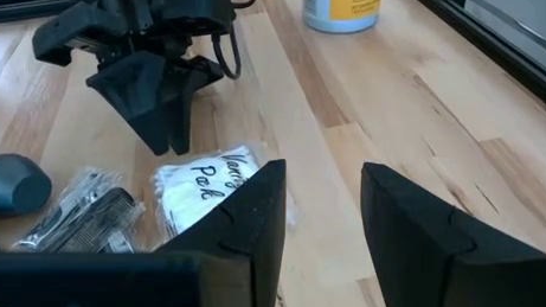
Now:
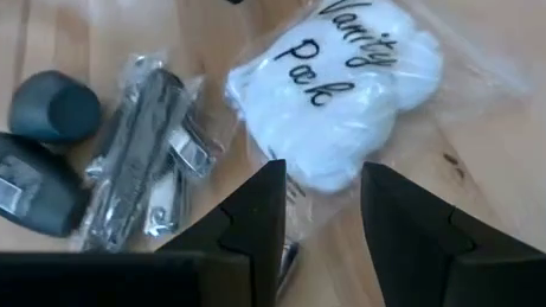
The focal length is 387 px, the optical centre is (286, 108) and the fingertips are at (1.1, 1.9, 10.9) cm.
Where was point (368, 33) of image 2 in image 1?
[240, 175]
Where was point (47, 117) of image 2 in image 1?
[12, 189]
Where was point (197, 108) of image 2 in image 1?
[134, 221]
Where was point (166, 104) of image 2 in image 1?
[116, 212]
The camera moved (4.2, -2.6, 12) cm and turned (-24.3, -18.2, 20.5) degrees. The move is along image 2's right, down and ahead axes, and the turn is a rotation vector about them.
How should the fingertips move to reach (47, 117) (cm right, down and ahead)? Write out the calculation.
Same point in image 1: (12, 189)
Lens distortion: small
Without the rotation = (12, 189) rotated by (24.3, 18.2, -20.5) degrees = (182, 81)
Disparity in x = 182 − 47 = 135 px
Pixels from centre = 182 − 286 = -104 px
Depth = (focal length × move right − pixels from centre × move ahead) / disparity = (387 × 4.2 − (-104) × 12) / 135 = (1625.4 − (-1248)) / 135 = 2873.4 / 135 = 21.3 cm
Right of the camera = (x − centre x) × depth / focal length = (47 − 286) × 21.3 / 387 = -13.2 cm
Down from the camera = (y − centre y) × depth / focal length = (117 − 108) × 21.3 / 387 = 0.5 cm
From the fingertips = (right, down, depth) − fingertips = (-13.2, 0.5, 21.3) − (1.1, 1.9, 10.9) = (-14.3, -1.4, 10.4) cm
Would closing now pinch that exact spot? no
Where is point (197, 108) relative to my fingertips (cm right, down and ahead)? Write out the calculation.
Same point in image 1: (134, 221)
Lens distortion: small
Without the rotation = (134, 221) rotated by (24.3, 18.2, -20.5) degrees = (283, 74)
Disparity in x = 283 − 197 = 86 px
Pixels from centre = 283 − 286 = -3 px
Depth = (focal length × move right − pixels from centre × move ahead) / disparity = (387 × 4.2 − (-3) × 12) / 86 = (1625.4 − (-36)) / 86 = 1661.4 / 86 = 19.3 cm
Right of the camera = (x − centre x) × depth / focal length = (197 − 286) × 19.3 / 387 = -4.4 cm
Down from the camera = (y − centre y) × depth / focal length = (108 − 108) × 19.3 / 387 = 0.0 cm
From the fingertips = (right, down, depth) − fingertips = (-4.4, 0.0, 19.3) − (1.1, 1.9, 10.9) = (-5.5, -1.9, 8.4) cm
Would closing now pinch that exact spot? no
